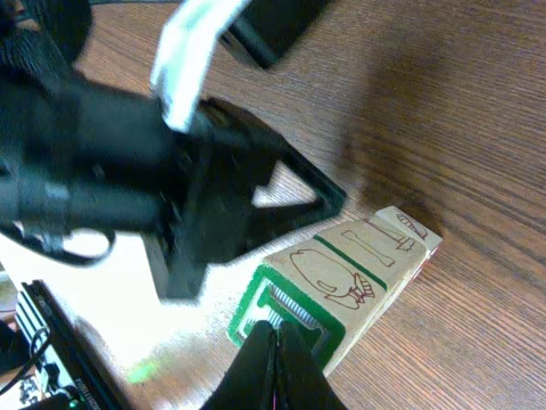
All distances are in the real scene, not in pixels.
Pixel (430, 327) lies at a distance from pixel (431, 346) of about 1.0cm.
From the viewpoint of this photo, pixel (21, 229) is 13.6cm away.
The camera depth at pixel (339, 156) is 21.9cm.
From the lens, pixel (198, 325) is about 30.3cm away.
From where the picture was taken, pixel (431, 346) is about 19.2cm away.
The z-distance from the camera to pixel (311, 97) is 22.9cm.
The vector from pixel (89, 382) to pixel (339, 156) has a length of 36.5cm.
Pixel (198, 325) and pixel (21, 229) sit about 19.2cm from each other.
